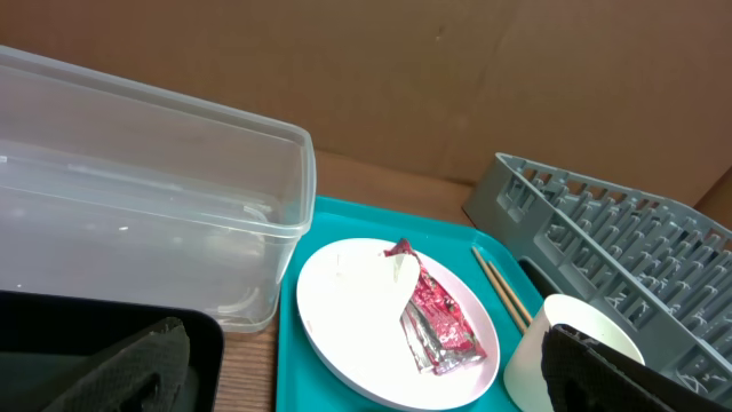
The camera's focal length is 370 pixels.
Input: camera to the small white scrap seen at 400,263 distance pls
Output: roughly 31.4 cm
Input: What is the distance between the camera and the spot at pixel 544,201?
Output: roughly 46.6 cm
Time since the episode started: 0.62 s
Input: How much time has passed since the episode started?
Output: 0.62 s have passed since the episode started.
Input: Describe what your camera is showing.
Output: A teal tray holds a white plate with a red wrapper and a white scrap, along with chopsticks and a white cup, between a clear plastic bin, a black container and a grey rack.
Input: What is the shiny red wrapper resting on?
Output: The round plate
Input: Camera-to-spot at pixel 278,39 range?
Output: roughly 51.9 cm
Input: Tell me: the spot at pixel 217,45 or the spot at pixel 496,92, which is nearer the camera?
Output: the spot at pixel 217,45
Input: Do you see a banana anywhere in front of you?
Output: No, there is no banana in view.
